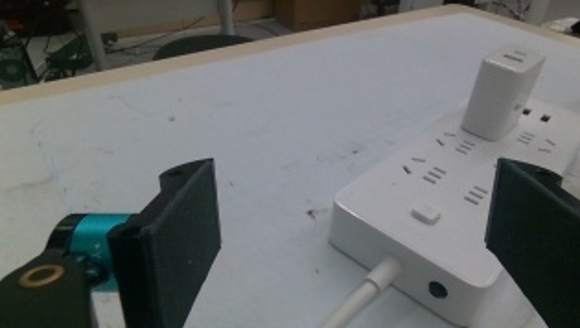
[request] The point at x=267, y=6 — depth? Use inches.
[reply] 106
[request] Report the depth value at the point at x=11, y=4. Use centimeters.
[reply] 220
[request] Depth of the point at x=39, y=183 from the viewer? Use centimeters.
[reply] 26
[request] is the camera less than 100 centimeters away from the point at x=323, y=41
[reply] yes
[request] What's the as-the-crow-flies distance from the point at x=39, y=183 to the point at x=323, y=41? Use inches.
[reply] 14
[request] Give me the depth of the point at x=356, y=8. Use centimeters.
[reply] 271
